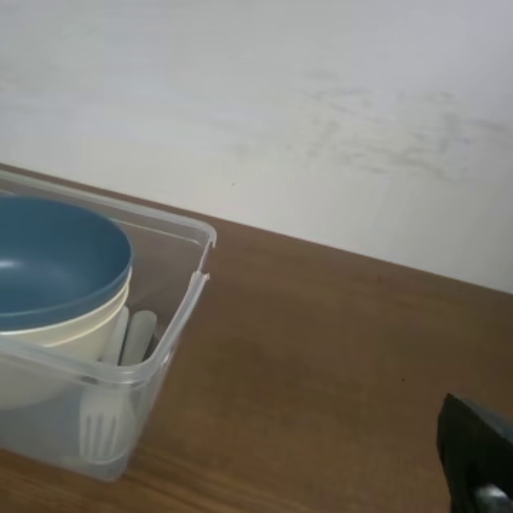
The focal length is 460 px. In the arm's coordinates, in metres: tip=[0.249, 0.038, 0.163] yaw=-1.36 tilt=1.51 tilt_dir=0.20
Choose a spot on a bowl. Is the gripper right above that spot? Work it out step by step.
Bowl: at (3, 262)
Going straight down, the gripper lands: below the picture
Error right in the picture ≈ -0.134 m
Error up in the picture ≈ 0.257 m
Picture right, in the arm's axes = (cos(yaw), sin(yaw)) = (cos(-1.36), sin(-1.36)) = (0.209, -0.978)
Picture up, in the arm's axes = (-sin(yaw), cos(yaw)) = (0.978, 0.209)
Move = error right × picture right + error up × picture up = -0.134 × (0.209, -0.978) + 0.257 × (0.978, 0.209) = (0.223, 0.185) m
Goal = tip + move = (0.249, 0.038) + (0.223, 0.185) = (0.472, 0.223) m
Distance to move = √(0.223² + 0.185²) = 0.290 m
Lined up (within 0.02 m)? 0.290 ≥ 0.02, so no
